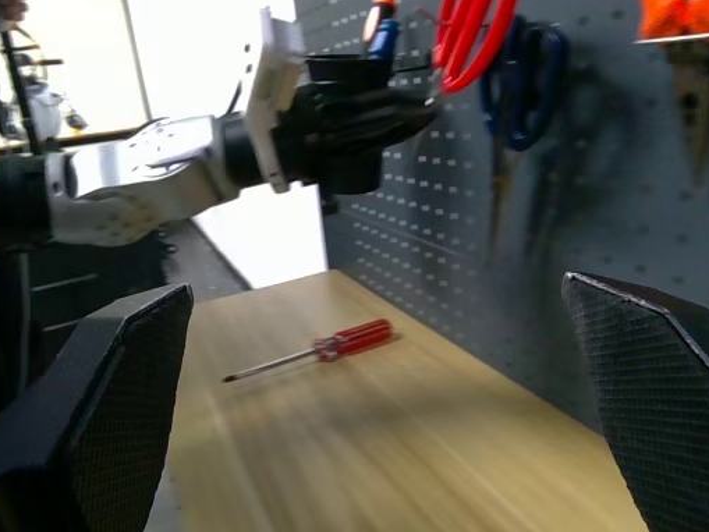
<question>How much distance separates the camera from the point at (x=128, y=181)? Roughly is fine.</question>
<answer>Its depth is about 35cm.</answer>
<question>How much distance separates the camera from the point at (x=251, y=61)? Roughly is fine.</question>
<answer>Its depth is about 32cm.</answer>
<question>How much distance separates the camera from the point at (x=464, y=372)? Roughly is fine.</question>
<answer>Its depth is about 52cm.</answer>
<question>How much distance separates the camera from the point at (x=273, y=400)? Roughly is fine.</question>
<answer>Its depth is about 53cm.</answer>
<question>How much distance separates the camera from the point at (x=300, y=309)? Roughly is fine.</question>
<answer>Its depth is about 73cm.</answer>
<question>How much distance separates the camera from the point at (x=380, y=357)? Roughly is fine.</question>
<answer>Its depth is about 58cm.</answer>
